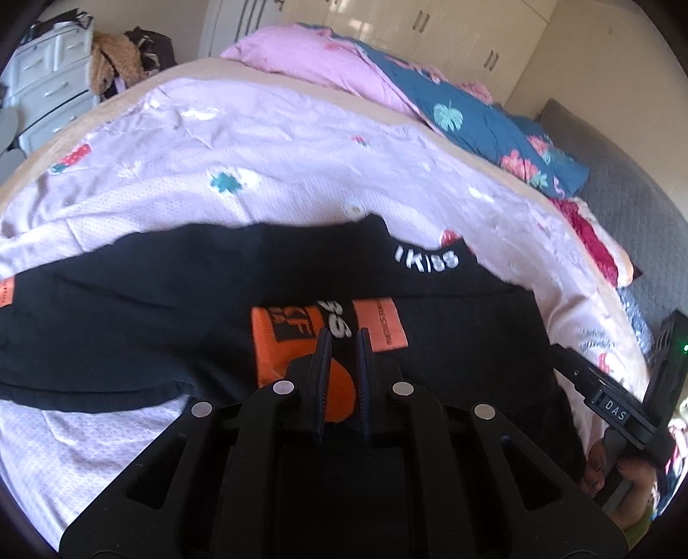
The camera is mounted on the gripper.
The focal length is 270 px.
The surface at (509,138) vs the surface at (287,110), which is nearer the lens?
the surface at (287,110)
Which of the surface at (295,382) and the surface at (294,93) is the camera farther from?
the surface at (294,93)
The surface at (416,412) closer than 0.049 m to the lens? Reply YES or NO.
NO
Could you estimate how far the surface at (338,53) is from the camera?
0.763 m
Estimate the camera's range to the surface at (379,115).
0.713 m
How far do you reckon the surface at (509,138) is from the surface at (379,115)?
0.530 m
